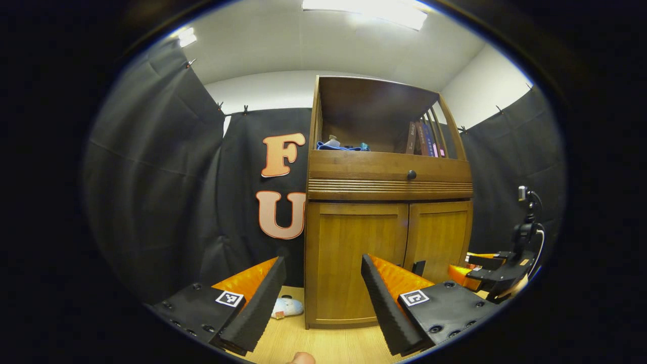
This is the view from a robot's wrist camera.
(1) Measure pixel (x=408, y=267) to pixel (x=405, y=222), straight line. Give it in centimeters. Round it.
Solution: Around 17 centimeters.
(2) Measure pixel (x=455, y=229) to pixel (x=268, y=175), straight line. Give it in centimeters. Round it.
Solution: Around 101 centimeters.
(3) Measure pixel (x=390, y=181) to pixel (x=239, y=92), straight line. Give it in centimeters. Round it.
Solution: Around 254 centimeters.
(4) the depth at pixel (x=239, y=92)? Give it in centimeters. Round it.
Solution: Around 182 centimeters.
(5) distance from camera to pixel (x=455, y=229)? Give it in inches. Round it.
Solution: Around 15 inches.
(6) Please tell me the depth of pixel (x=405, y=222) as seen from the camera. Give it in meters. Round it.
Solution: Around 0.41 meters.
